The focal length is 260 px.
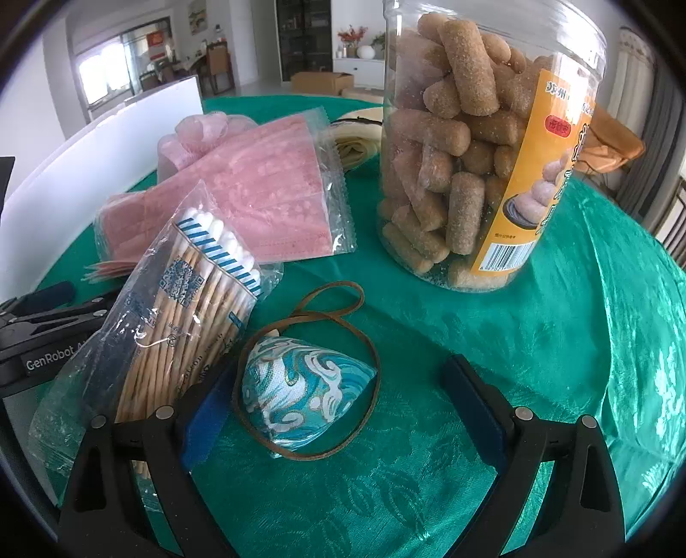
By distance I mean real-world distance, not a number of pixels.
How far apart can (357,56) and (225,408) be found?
10.098 ft

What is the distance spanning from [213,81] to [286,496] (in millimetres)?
4327

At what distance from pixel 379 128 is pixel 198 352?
0.708 ft

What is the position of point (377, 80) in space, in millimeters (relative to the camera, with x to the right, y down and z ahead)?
(373, -2013, 2057)

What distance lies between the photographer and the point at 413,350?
11.7 centimetres

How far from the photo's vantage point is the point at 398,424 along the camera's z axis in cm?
9.8

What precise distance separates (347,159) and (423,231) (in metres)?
0.113

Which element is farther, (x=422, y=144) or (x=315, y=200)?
(x=315, y=200)

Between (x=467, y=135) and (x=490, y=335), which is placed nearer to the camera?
(x=467, y=135)

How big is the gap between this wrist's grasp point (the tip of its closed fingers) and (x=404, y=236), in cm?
7.1

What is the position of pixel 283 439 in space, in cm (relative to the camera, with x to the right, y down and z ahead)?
(-1.8, 5.0, 7.3)

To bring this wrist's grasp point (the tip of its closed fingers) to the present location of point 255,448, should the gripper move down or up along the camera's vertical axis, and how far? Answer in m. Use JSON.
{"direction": "down", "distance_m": 0.033}

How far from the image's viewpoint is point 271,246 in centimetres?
14.4

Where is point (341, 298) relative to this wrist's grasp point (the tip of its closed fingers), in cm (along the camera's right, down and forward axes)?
(-0.1, -2.9, 0.8)

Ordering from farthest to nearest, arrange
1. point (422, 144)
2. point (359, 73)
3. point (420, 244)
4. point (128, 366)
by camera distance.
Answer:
point (359, 73), point (420, 244), point (422, 144), point (128, 366)

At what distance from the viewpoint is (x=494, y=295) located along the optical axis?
13.4 centimetres

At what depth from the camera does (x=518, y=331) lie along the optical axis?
0.119 m

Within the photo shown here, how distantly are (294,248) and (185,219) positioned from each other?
0.065 m

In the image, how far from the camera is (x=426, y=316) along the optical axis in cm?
12.8

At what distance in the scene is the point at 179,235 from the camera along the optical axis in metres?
0.090

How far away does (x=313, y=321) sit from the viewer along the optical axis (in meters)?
0.128

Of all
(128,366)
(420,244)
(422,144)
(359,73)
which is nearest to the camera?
(128,366)

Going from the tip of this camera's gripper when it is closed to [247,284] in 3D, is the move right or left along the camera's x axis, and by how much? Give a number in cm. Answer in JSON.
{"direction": "left", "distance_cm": 4.3}

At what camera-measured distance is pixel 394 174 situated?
12.5 cm

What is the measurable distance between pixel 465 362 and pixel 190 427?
0.104 m

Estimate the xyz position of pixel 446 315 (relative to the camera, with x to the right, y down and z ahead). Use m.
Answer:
(0.055, 0.017, 0.128)
